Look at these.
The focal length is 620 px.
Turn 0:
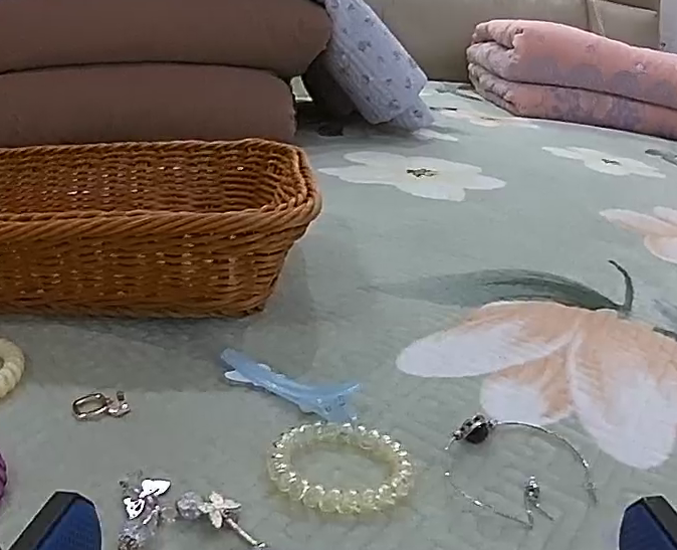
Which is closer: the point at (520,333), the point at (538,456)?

The point at (538,456)

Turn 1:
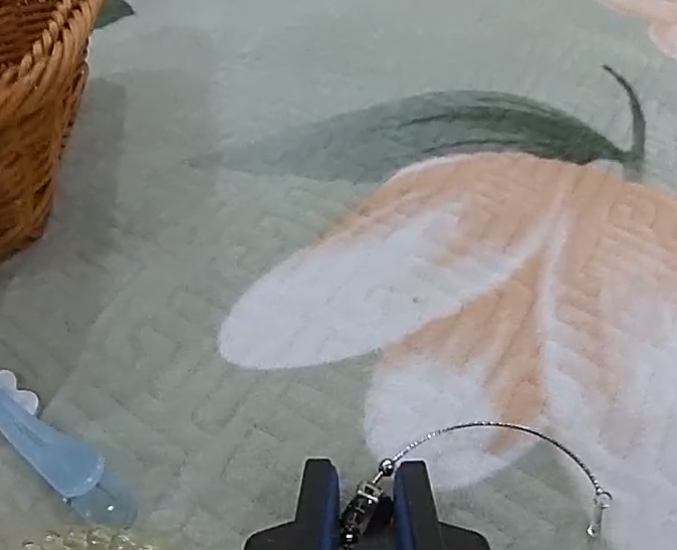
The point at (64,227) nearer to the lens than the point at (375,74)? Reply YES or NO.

YES

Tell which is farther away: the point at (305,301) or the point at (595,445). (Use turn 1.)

The point at (305,301)

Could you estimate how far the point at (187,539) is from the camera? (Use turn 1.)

4.7 inches

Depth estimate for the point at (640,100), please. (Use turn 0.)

49.9 inches

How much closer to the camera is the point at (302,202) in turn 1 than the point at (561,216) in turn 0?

13.7 inches

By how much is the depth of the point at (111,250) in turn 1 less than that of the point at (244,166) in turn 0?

10.1 inches

